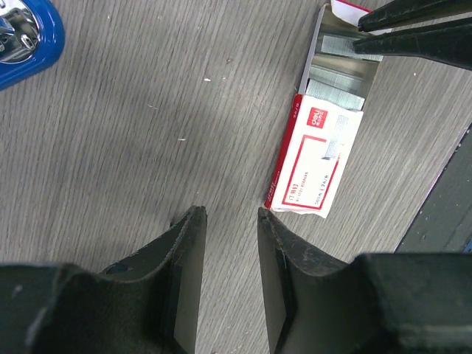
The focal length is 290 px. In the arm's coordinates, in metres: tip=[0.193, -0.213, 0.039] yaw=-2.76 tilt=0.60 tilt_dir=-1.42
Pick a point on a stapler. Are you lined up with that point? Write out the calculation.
Stapler: at (37, 44)
Where the gripper would land, going straight down: (223, 195)
Error right in the image: about -0.084 m
Error up in the image: about 0.080 m
Image right, in the arm's axes = (cos(yaw), sin(yaw)) = (cos(-2.76), sin(-2.76)) = (-0.928, -0.372)
Image up, in the arm's axes = (-sin(yaw), cos(yaw)) = (0.372, -0.928)
Move = error right * image right + error up * image up = -0.084 * (-0.928, -0.372) + 0.080 * (0.372, -0.928) = (0.108, -0.043) m
Goal = tip + move = (0.193, -0.213) + (0.108, -0.043) = (0.301, -0.256) m
Distance to move = sqrt(0.108^2 + (-0.043)^2) = 0.116 m
Lined up (within 0.02 m)? 0.116 >= 0.02, so no
